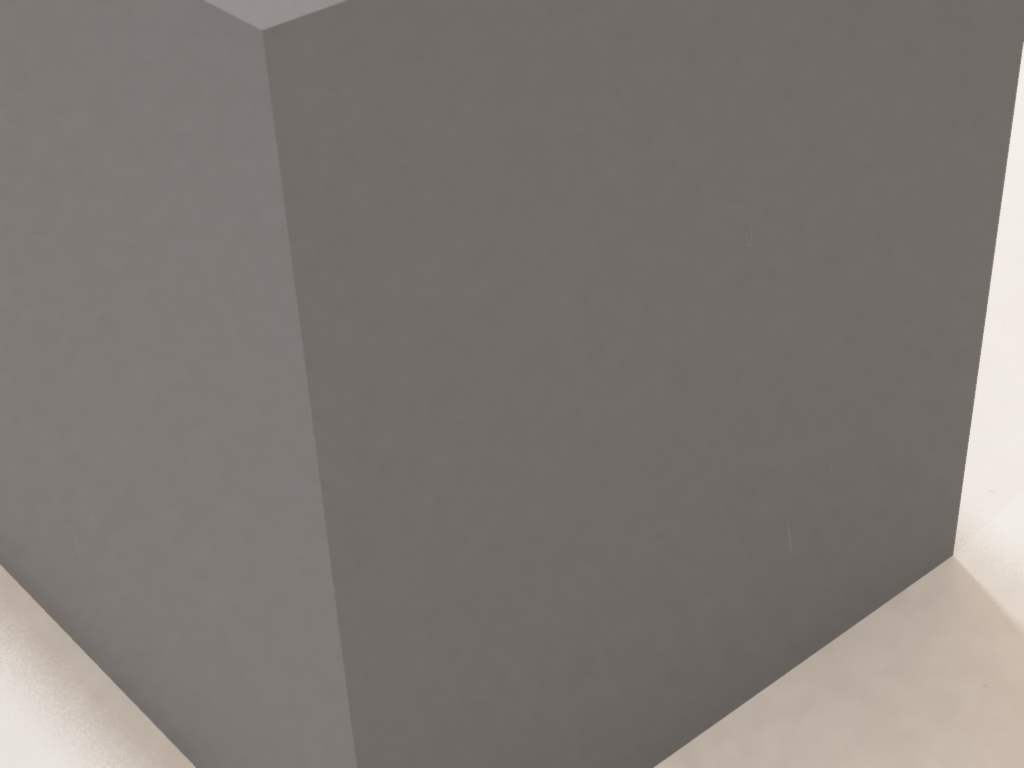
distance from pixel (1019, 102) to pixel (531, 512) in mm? That's roughly 438mm.
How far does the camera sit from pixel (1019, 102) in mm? Roughly 718mm from the viewpoint.
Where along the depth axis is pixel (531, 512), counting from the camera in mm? It's roughly 356mm from the lens.
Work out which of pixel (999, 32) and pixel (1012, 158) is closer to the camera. The closer one is pixel (999, 32).
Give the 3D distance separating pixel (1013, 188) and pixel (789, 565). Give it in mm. Roughly 282mm in a straight line.
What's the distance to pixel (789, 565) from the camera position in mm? That's 434mm.
